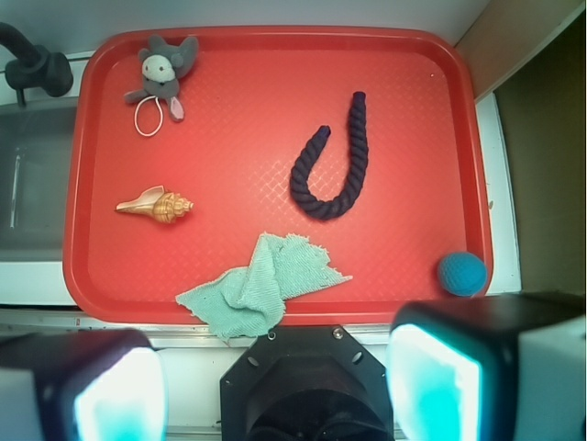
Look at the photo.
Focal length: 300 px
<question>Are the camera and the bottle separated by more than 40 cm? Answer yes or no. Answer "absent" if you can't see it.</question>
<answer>absent</answer>
<question>So how far is the red tray seen at <275, 56> from the spot at <556, 156>? [centimeters] Roughly is fine. Answer "absent" if you can't see it.</question>
<answer>Approx. 28 cm</answer>
<question>Locate the shell and estimate the distance from the camera (centimeters). Answer "absent" if you can't see it.</question>
<answer><156, 205>, 26 cm</answer>
